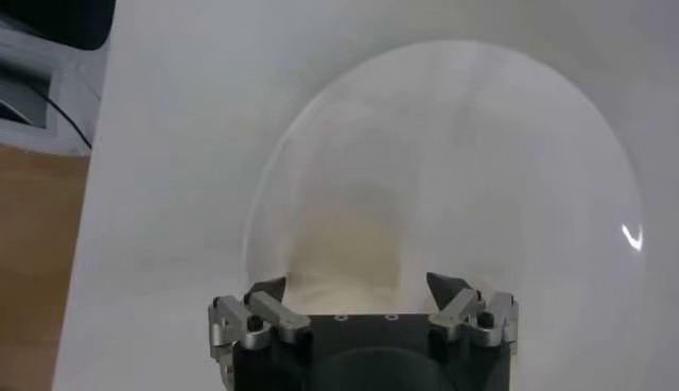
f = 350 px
1. Distance of the point at column 232, row 158 from the lens, in cm? Use a full sentence.
From the lens, the point at column 232, row 158 is about 24.5 centimetres away.
2. Depth to the point at column 1, row 114, please. Give it in cm. Use a full sentence.
The depth at the point at column 1, row 114 is 65.7 centimetres.
3. How far is the point at column 27, row 27 away from the point at column 1, row 114, in cm? Use a full sentence.
The 3D distance between the point at column 27, row 27 and the point at column 1, row 114 comes to 16.9 centimetres.
4. Depth estimate for the point at column 27, row 27, please. Give it in cm. Use a full sentence.
From the lens, the point at column 27, row 27 is about 63.4 centimetres away.
5. Given the point at column 644, row 156 and the point at column 481, row 349, return the one farther from the camera. Use a full sentence.
Between the point at column 644, row 156 and the point at column 481, row 349, the greater distance from the camera belongs to the point at column 644, row 156.
6. Estimate the camera's range to the point at column 545, row 137. Give it in cm. Use a full sentence.
Measured from the camera, the point at column 545, row 137 is 27.1 centimetres away.
7. How far away from the viewer does the point at column 5, row 149 sit, in cm? Use a full sentence.
Relative to the camera, the point at column 5, row 149 sits at a depth of 75.0 centimetres.
